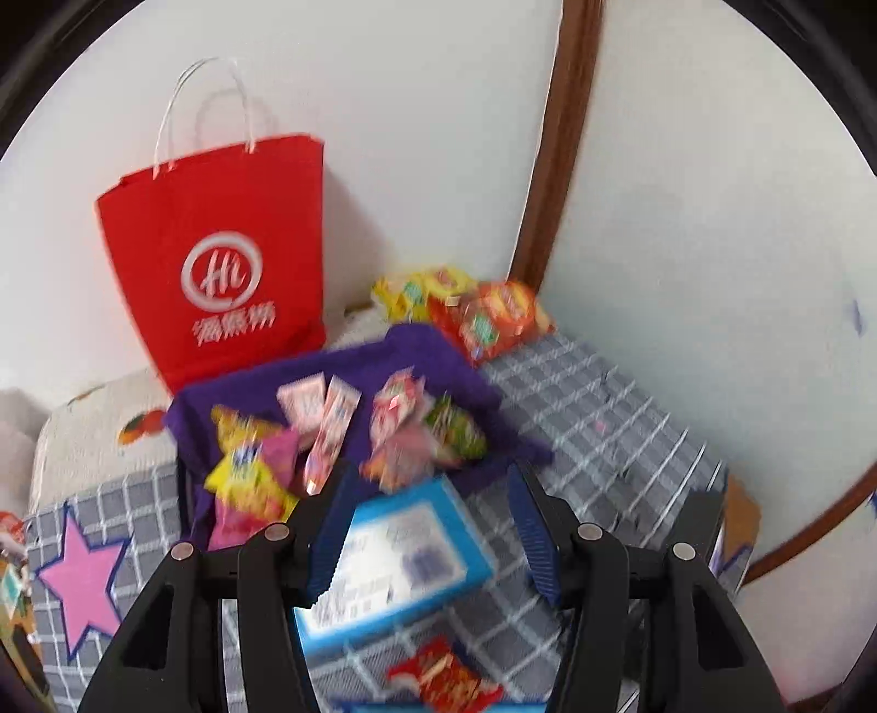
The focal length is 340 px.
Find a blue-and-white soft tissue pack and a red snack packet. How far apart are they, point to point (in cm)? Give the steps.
Blue-and-white soft tissue pack: pixel (412, 550), depth: about 20.9 cm
Red snack packet: pixel (494, 318), depth: about 45.5 cm
Gap in the image plane: about 22.6 cm
Depth gap = 45.5 - 20.9 = 24.6 cm
Straight-line distance = sqrt(gap in the image plane^2 + depth gap^2) = sqrt(22.6^2 + 24.6^2) = 33.4 cm
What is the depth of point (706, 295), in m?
0.412
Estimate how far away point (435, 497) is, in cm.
24.2
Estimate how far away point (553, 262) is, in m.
0.667
